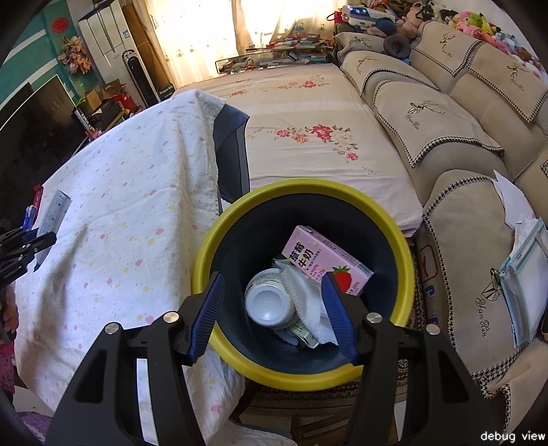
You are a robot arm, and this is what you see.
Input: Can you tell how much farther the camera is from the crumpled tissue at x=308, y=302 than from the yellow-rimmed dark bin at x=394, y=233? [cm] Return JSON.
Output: {"value_cm": 5.3}
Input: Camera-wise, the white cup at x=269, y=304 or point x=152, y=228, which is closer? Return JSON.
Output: {"value": "point x=152, y=228"}
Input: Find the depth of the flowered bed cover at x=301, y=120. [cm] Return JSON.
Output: {"value_cm": 113.1}
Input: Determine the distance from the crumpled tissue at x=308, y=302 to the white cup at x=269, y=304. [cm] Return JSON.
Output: {"value_cm": 5.1}
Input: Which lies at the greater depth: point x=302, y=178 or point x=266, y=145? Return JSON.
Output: {"value": "point x=266, y=145"}
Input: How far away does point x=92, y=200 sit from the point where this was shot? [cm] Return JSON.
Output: {"value_cm": 25.2}
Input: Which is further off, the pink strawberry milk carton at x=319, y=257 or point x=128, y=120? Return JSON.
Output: {"value": "point x=128, y=120"}
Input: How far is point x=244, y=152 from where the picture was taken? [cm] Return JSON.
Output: {"value_cm": 52.0}
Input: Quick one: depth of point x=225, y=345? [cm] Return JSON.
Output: {"value_cm": 17.7}
